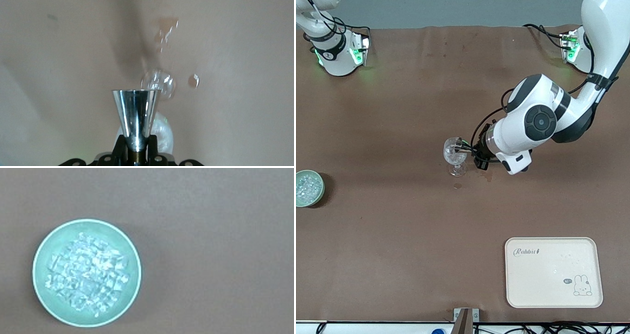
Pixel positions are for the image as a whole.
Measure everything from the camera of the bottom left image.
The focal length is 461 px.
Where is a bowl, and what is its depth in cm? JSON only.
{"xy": [39, 275], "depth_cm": 58.7}
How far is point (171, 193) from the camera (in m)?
0.60
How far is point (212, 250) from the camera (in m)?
0.61
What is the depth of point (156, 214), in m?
0.61
